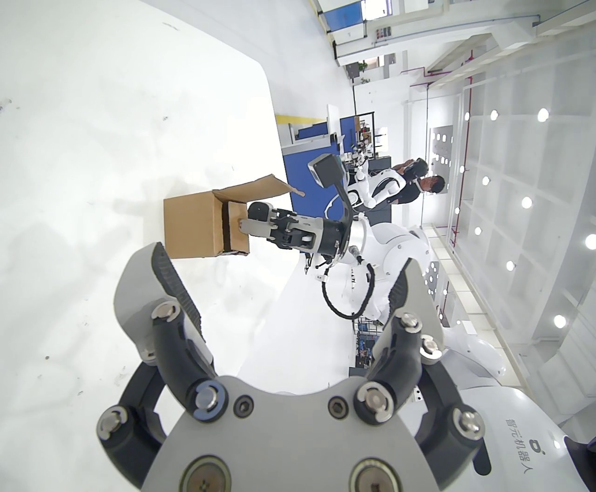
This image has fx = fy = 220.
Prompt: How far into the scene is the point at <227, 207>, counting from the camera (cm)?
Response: around 30 cm

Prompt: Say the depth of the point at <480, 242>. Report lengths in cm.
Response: around 568 cm

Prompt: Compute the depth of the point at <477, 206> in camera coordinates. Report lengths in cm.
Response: around 563 cm

